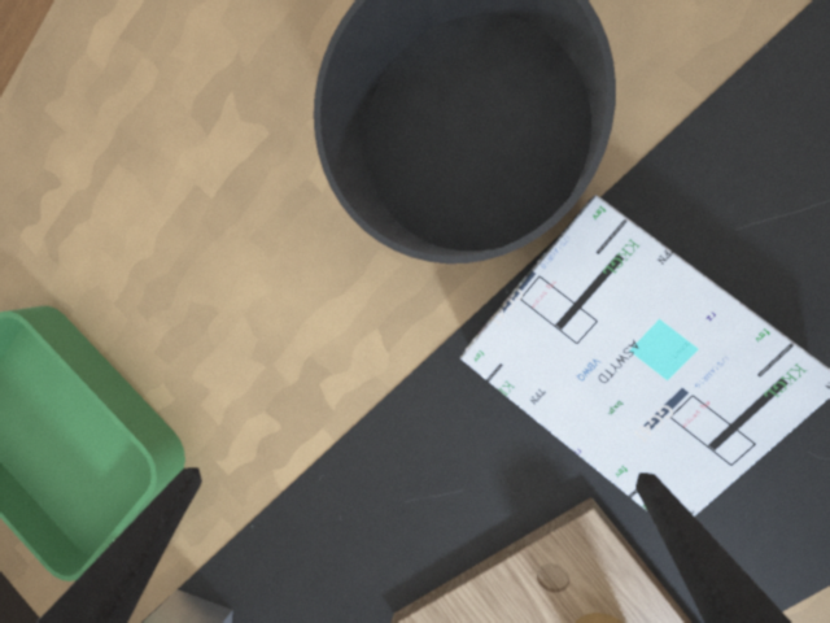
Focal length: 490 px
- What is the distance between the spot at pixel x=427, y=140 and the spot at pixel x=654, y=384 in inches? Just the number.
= 6.4
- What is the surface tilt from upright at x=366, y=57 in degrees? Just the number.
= 0
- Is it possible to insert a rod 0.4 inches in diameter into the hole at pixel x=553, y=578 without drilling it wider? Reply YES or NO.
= YES
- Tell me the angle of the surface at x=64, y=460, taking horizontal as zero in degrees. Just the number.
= 0
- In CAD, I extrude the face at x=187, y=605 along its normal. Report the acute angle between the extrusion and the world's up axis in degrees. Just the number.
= 90
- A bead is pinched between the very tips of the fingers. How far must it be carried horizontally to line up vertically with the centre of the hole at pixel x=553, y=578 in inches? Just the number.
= 5.4
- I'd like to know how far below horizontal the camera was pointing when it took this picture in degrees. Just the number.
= 73
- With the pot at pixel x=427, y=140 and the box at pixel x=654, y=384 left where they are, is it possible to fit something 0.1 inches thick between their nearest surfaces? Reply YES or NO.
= YES
